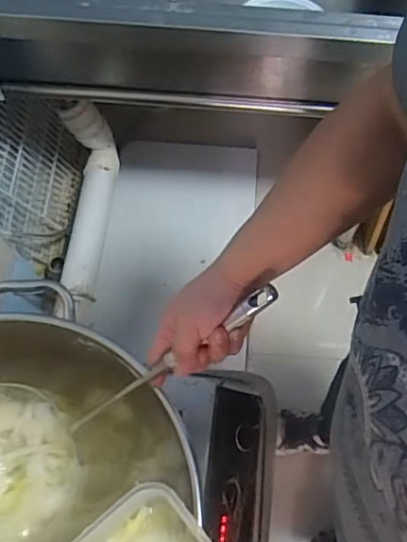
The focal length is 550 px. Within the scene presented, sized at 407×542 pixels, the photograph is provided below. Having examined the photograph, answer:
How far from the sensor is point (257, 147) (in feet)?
5.433

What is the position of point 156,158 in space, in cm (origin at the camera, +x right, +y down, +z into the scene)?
(-13.8, -33.9, 164.3)

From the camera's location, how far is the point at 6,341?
27.23 inches

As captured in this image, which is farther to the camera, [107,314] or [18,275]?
[107,314]

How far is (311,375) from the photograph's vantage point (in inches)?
52.68

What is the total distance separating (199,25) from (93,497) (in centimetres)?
62.6

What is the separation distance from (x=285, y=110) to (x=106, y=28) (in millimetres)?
367

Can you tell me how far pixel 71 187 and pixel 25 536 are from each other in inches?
45.98

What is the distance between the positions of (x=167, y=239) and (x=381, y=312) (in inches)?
47.98

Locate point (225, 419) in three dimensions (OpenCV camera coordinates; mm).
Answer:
(35, 223, 850)

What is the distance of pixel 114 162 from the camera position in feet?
4.450

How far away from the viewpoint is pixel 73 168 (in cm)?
162.8

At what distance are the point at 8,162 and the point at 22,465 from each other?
100.5 centimetres

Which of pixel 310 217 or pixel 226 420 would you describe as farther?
pixel 226 420

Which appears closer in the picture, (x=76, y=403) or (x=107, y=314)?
(x=76, y=403)

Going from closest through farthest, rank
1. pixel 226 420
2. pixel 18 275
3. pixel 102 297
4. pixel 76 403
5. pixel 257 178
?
pixel 76 403, pixel 226 420, pixel 18 275, pixel 102 297, pixel 257 178

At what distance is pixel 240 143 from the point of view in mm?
1650

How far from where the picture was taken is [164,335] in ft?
1.718

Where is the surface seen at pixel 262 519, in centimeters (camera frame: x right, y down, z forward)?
(10.2, 41.3, 94.2)

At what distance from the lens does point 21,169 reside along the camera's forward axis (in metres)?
1.480

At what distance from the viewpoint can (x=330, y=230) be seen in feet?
1.512

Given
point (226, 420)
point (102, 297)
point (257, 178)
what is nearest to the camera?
point (226, 420)

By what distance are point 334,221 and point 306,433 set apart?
91.5cm
